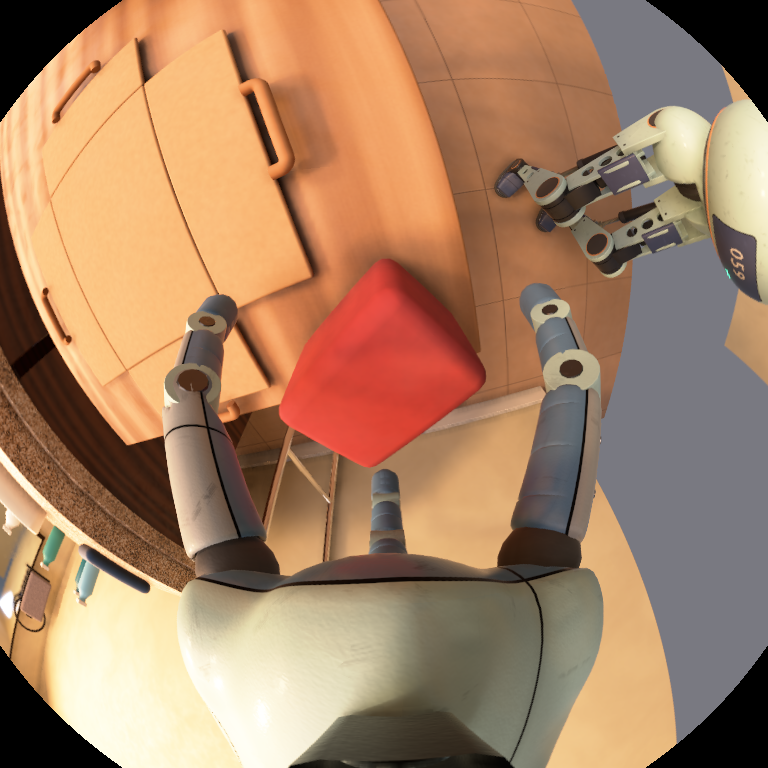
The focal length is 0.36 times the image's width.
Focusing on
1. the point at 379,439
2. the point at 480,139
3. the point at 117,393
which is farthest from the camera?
the point at 480,139

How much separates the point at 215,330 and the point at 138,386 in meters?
0.19

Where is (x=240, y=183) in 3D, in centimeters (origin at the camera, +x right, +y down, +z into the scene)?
(-7.4, -10.4, 10.6)

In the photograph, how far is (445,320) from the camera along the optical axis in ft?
0.37

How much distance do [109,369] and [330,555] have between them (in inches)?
38.01

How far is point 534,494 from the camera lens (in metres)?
0.05

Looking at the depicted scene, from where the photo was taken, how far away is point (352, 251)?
0.14 meters

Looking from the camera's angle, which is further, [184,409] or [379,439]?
[379,439]

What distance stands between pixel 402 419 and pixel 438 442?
1.11 m

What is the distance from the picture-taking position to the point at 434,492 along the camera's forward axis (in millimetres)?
991

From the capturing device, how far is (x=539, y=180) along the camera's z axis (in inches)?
18.11

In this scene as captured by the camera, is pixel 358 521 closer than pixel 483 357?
Yes

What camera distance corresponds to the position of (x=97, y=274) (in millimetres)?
117

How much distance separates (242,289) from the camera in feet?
0.46

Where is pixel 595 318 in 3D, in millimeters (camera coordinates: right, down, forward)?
(965, -299, 1000)

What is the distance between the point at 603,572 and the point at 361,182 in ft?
3.44

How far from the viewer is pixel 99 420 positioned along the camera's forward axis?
1.390 feet

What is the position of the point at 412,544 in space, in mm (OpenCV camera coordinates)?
(98, 549, 848)

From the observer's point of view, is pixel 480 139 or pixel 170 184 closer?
pixel 170 184

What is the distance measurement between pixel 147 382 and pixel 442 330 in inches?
9.19

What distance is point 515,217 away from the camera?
30.64 inches

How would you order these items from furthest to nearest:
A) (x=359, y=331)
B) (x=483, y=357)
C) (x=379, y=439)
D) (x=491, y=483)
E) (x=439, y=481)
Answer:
1. (x=483, y=357)
2. (x=439, y=481)
3. (x=491, y=483)
4. (x=379, y=439)
5. (x=359, y=331)

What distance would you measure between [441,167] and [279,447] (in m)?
1.50
